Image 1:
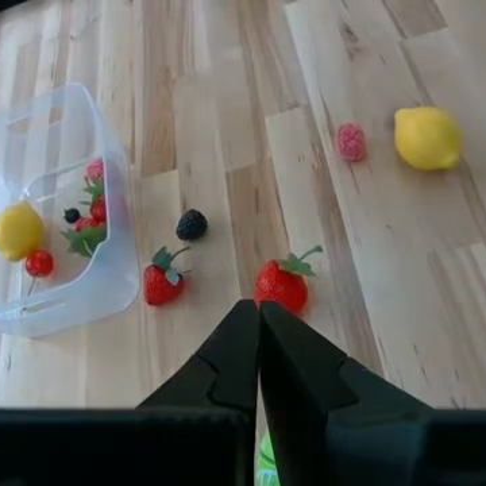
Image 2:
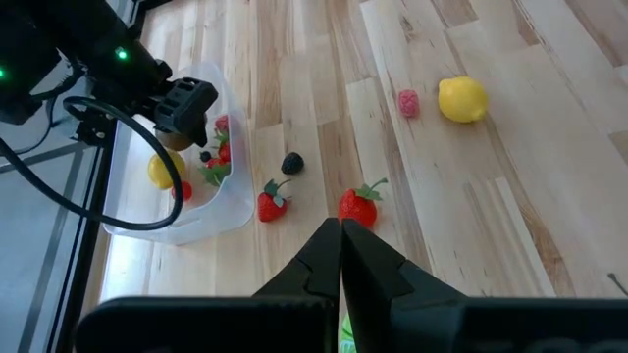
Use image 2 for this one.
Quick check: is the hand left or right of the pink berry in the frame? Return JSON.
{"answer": "left"}
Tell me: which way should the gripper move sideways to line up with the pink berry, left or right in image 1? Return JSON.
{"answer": "right"}
